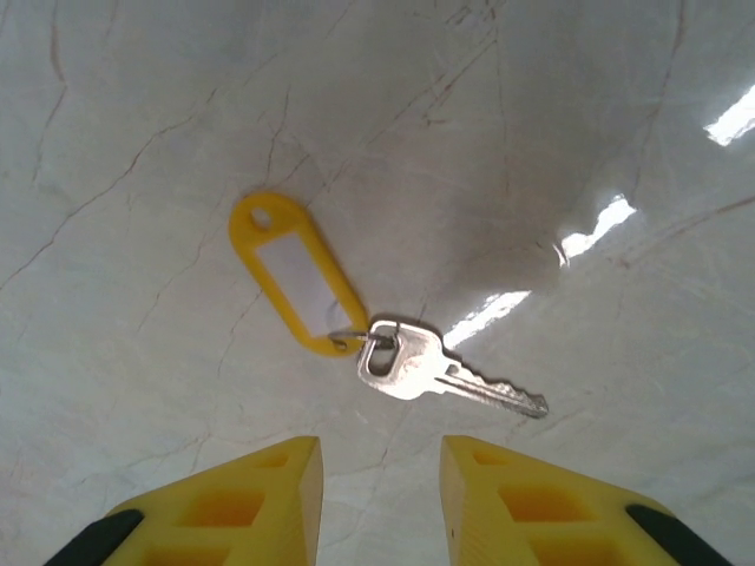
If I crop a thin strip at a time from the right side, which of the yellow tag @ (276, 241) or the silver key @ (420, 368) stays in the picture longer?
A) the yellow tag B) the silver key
A)
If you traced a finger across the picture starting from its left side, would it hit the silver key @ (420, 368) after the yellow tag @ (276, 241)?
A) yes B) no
A)
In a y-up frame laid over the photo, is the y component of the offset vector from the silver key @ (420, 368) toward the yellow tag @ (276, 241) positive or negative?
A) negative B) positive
B)
